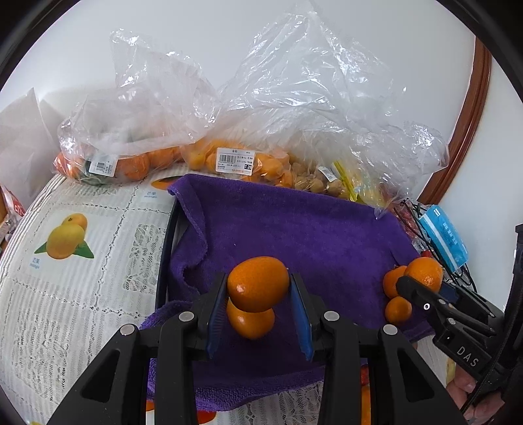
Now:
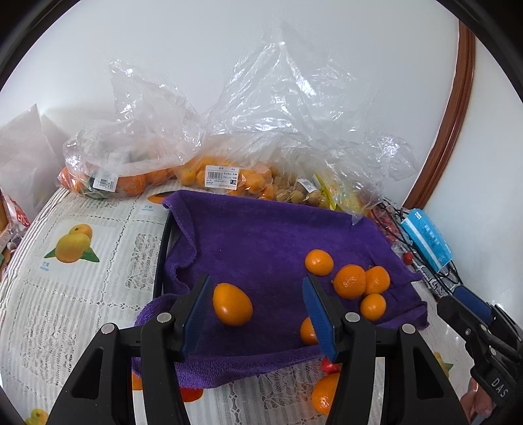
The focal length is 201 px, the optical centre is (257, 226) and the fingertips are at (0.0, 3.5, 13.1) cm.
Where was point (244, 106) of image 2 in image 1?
[267, 79]
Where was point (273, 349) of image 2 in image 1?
[297, 365]
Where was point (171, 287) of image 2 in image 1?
[178, 291]
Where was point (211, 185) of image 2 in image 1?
[223, 170]
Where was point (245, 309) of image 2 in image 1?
[265, 316]
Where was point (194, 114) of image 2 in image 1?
[208, 86]
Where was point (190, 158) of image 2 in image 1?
[201, 136]
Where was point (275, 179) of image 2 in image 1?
[293, 166]
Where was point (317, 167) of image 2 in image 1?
[340, 154]
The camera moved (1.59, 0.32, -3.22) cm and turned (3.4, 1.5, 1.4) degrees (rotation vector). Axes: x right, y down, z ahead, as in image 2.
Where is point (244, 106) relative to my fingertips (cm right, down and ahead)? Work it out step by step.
Match in image 1: (267, 79)
Lens distortion: too large to triangulate
Depth by eye ≈ 18.3 cm
Right of the camera ≈ -1.4 cm
Down from the camera ≈ -12.6 cm
From the fingertips = (right, down, depth) - fingertips = (-1.4, -12.6, 18.3) - (0.0, 3.5, 13.1) = (-1.4, -16.1, 5.2) cm
Would the fingertips close on that exact spot? no
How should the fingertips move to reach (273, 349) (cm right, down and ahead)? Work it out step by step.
Match in image 1: (297, 365)
Lens distortion: too large to triangulate
Depth by eye ≈ 15.7 cm
Right of the camera ≈ 1.4 cm
Down from the camera ≈ 11.0 cm
From the fingertips = (right, down, depth) - fingertips = (1.4, 11.0, 15.7) - (0.0, 3.5, 13.1) = (1.4, 7.5, 2.6) cm
Would the fingertips close on that exact spot? no
